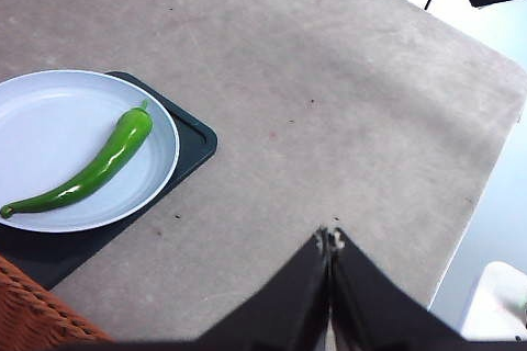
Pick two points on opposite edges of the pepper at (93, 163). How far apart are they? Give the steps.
Actual span ≈ 14.4 cm
Edges: (31, 212), (150, 120)
Span in pixels = √((150 - 31)² + (212 - 120)²) = 150 px
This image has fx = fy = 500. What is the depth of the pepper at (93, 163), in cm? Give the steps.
Depth = focal length · actual span / span in pixels = 500 · 14.4 / 150 = 48.0 cm
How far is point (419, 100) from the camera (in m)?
0.739
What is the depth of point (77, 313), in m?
0.409
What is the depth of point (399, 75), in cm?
76.7
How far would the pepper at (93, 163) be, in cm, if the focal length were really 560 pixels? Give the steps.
Depth = focal length · actual span / span in pixels = 560 · 14.4 / 150 = 53.8 cm
